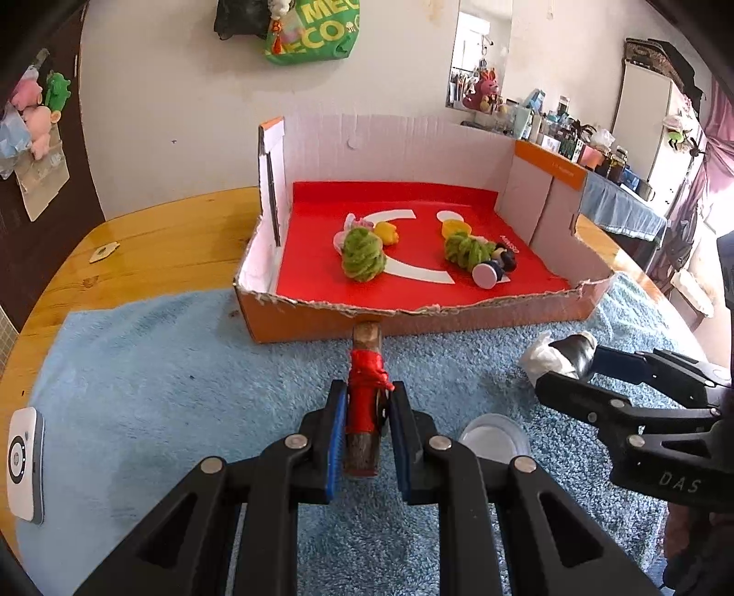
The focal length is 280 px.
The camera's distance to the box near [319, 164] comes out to 27.2cm.
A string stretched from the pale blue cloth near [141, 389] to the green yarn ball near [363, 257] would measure 17.6cm.
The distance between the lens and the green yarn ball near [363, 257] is 18.9cm.
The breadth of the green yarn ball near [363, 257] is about 3.1cm.
